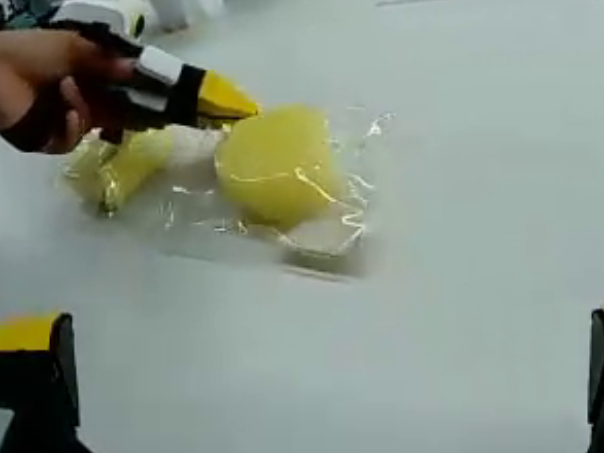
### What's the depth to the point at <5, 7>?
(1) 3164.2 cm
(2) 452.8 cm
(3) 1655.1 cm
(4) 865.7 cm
(2) 452.8 cm

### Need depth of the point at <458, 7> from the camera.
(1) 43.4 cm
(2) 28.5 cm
(1) 43.4 cm

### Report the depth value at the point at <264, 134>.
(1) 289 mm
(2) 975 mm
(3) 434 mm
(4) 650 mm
(1) 289 mm

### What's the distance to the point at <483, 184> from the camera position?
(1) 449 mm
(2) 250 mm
(2) 250 mm

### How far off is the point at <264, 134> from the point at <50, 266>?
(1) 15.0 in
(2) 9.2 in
(2) 9.2 in

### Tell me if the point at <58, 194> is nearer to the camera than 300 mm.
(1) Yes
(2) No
(2) No

